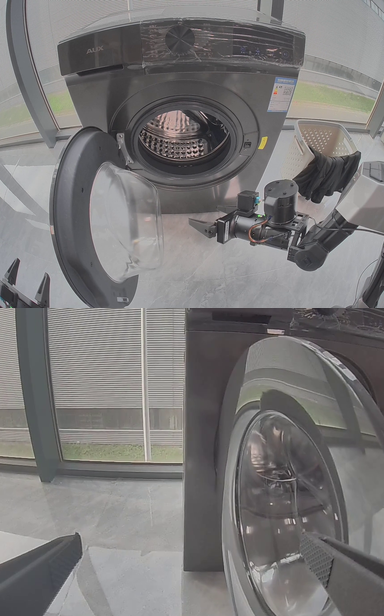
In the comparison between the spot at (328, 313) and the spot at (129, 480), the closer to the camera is the spot at (328, 313).
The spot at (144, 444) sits 123.5 centimeters from the camera.
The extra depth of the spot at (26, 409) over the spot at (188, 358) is 53.2 centimeters.
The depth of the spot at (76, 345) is 97.8 centimeters.
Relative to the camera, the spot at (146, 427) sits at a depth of 118.8 centimeters.
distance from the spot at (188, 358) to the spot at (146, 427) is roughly 79.1 centimeters
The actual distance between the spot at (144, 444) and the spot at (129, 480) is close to 21.0 centimeters.
